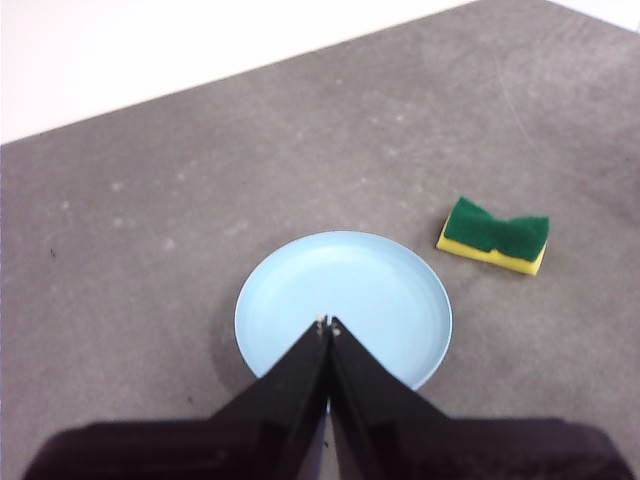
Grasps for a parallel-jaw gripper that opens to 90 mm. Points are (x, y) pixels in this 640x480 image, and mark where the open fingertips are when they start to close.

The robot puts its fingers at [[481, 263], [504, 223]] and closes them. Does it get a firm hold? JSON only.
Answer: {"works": true}

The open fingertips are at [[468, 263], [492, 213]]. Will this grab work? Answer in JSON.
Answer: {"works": true}

